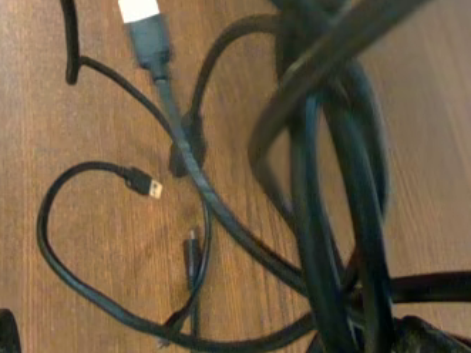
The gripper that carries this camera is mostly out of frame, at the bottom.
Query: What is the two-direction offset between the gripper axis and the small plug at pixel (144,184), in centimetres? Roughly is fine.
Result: Shift 6 centimetres left and 9 centimetres down.
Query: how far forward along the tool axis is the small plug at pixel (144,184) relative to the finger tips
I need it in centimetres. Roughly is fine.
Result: 27 centimetres from the fingertips.
